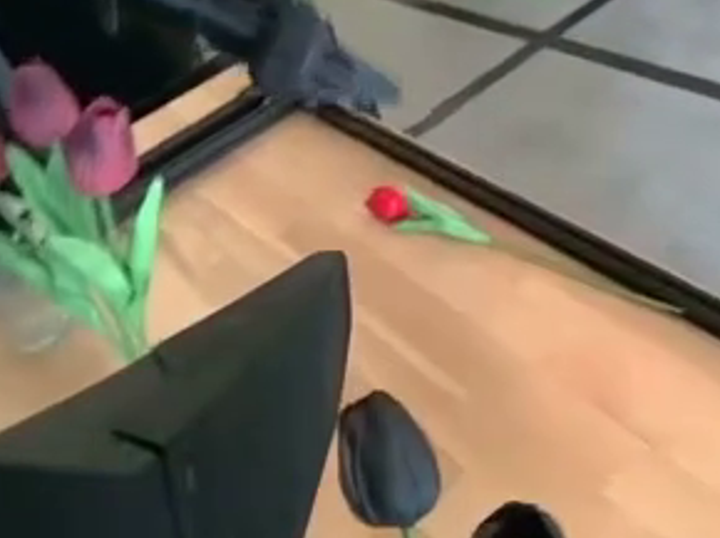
Question: To look directly at the vase, should a person facing the camera head-on turn right or left?
Answer: Right.

Question: After a horizontal flip of the image, would the dark flower seen at 391,482 sit on the right side of the vase?
Answer: No.

Question: For an observer way out past the dark flower seen at 391,482 and the vase, facing the camera, which would be the foreground object, the vase or the dark flower seen at 391,482?
Answer: The vase.

Question: Is it correct to say that the dark flower seen at 391,482 sits nearer to the camera than the vase?
Answer: Yes.

